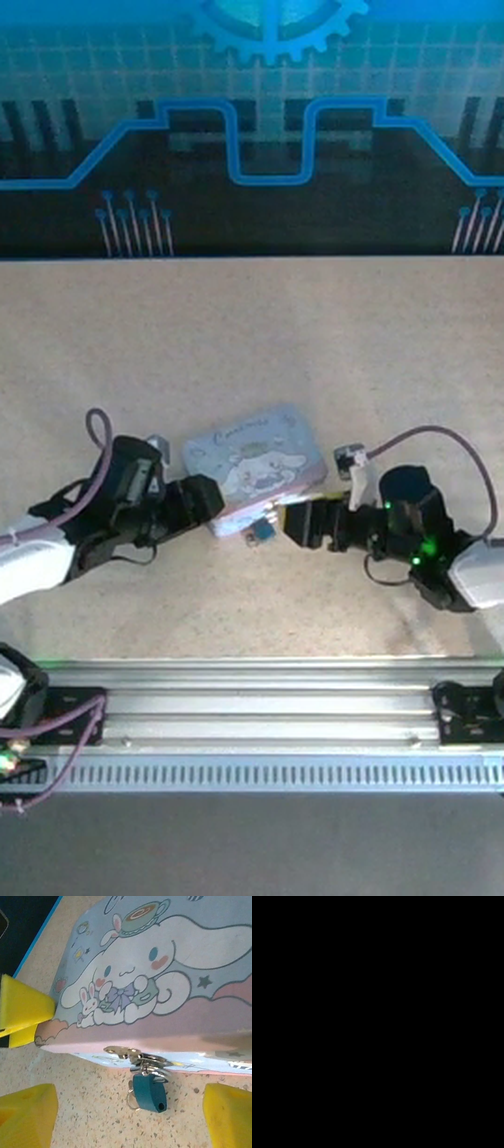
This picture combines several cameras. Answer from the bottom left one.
| the teal padlock at 149,1094 distance along gripper axis | 3.7 centimeters. |
| the teal padlock at 149,1094 side-to-side offset | Right 1.3 centimeters. |
